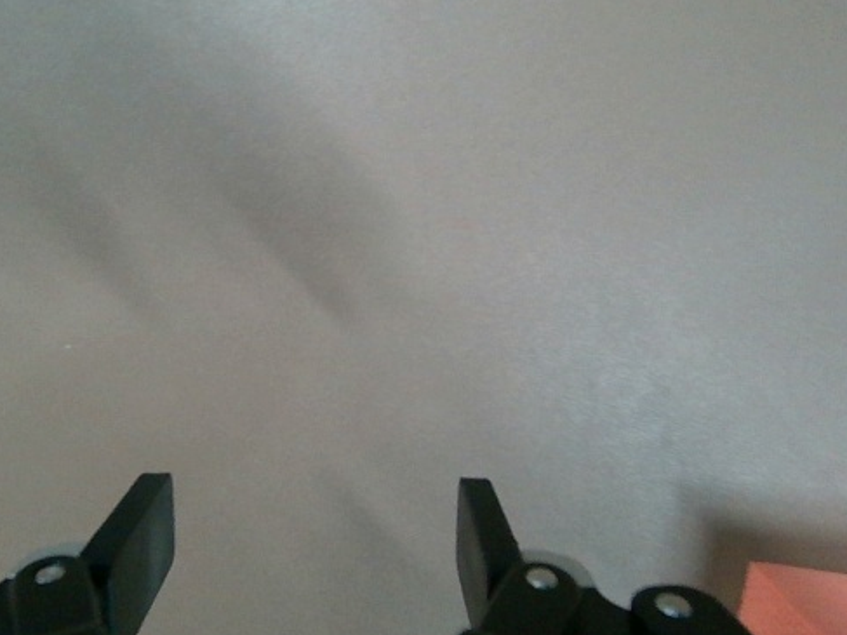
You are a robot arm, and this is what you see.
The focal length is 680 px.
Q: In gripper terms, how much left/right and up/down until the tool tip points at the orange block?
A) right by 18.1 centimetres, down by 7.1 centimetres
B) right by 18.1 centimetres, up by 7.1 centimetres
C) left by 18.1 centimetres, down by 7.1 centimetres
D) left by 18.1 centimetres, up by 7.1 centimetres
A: A
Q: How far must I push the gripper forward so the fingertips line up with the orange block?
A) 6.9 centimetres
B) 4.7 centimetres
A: A
